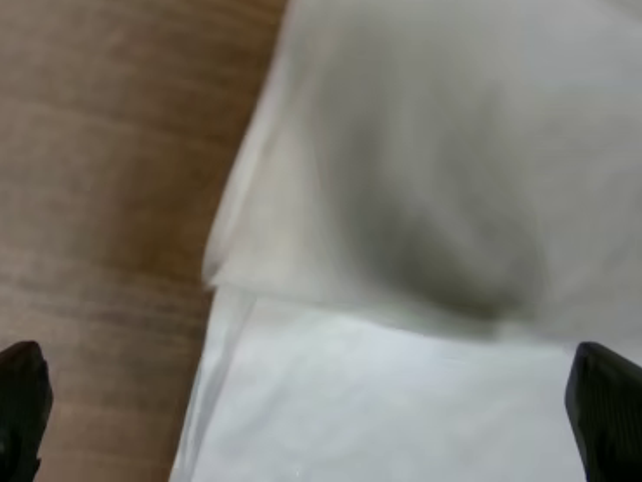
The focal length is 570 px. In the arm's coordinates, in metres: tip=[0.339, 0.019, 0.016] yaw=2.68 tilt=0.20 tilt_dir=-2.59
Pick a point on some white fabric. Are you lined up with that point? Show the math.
White fabric: at (549, 169)
Where the gripper would land: (295, 288)
Gap right in the image: about 0.054 m
Gap up in the image: about 0.026 m
Image right, in the arm's axes = (cos(yaw), sin(yaw)) = (cos(2.68), sin(2.68)) = (-0.895, 0.445)
Image up, in the arm's axes = (-sin(yaw), cos(yaw)) = (-0.445, -0.895)
Move = gap right * image right + gap up * image up = 0.054 * (-0.895, 0.445) + 0.026 * (-0.445, -0.895) = (-0.060, 0.001) m
Target = tip + move = (0.339, 0.019) + (-0.060, 0.001) = (0.279, 0.020) m
Distance to move = sqrt((-0.060)^2 + 0.001^2) = 0.060 m
Lined up (within 0.02 m)? 0.060 >= 0.02, so no
